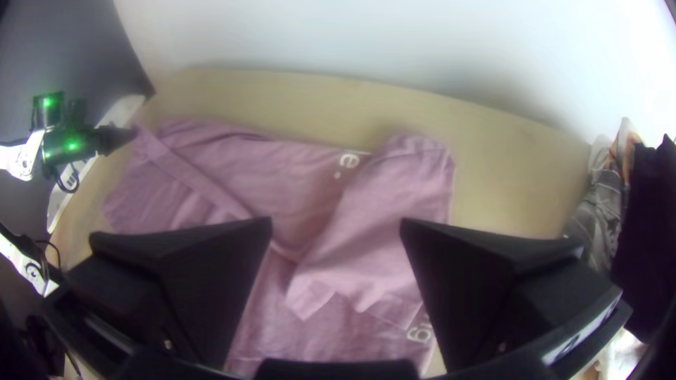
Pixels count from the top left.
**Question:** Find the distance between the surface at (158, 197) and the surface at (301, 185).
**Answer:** about 24 centimeters

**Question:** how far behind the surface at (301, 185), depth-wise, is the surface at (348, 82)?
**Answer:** about 14 centimeters

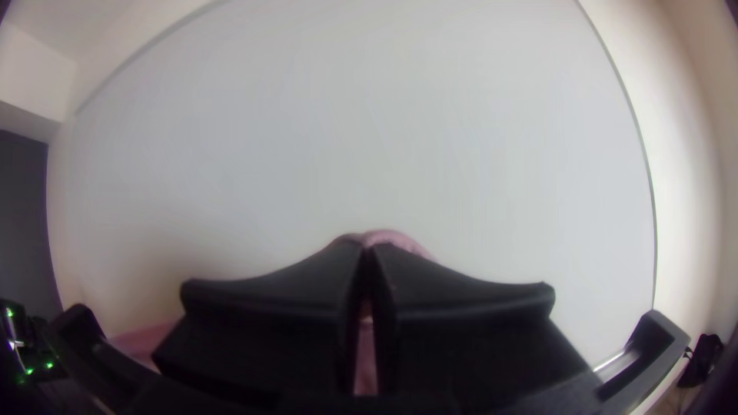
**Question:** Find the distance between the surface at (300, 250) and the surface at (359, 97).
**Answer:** about 28 centimeters

